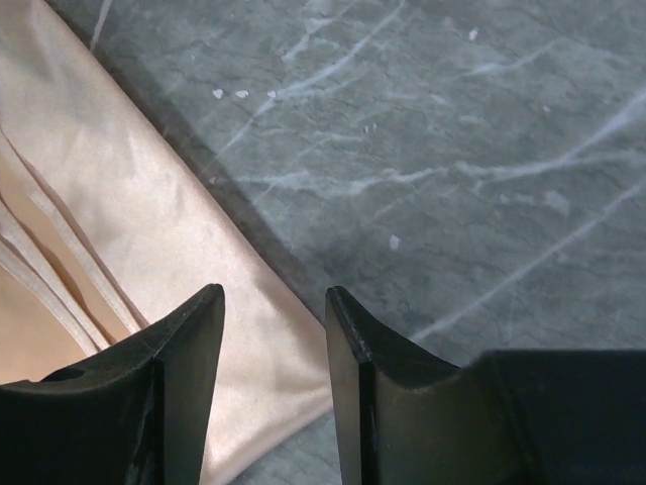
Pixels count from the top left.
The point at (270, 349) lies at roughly 17.5 cm from the camera.
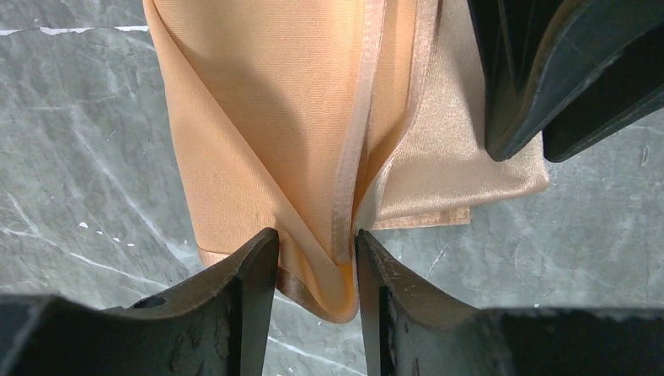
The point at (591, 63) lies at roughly 8.2 cm from the camera.
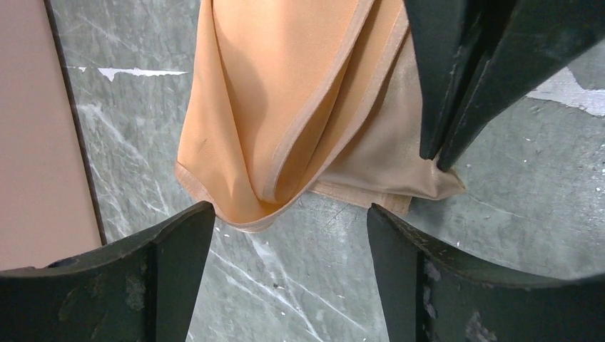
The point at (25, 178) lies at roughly 24.1 cm from the camera.
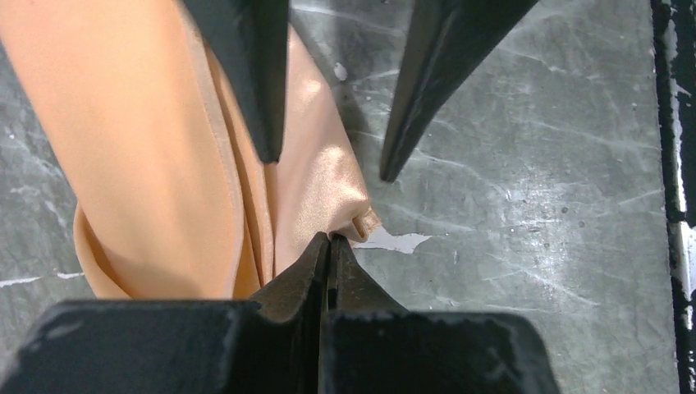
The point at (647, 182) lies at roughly 15.3 cm from the camera.
